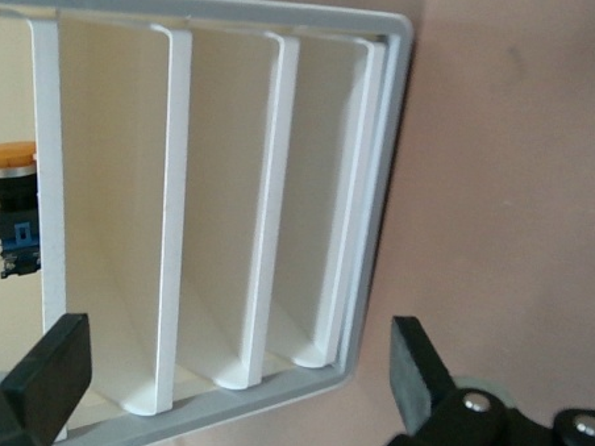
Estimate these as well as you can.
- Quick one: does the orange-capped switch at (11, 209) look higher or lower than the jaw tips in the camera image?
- higher
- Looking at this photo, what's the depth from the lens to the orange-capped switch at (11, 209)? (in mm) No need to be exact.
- 294 mm
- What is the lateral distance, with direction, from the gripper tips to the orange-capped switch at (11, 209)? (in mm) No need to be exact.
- left by 142 mm
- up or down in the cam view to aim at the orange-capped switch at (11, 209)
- up
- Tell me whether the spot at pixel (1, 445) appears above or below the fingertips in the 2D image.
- below
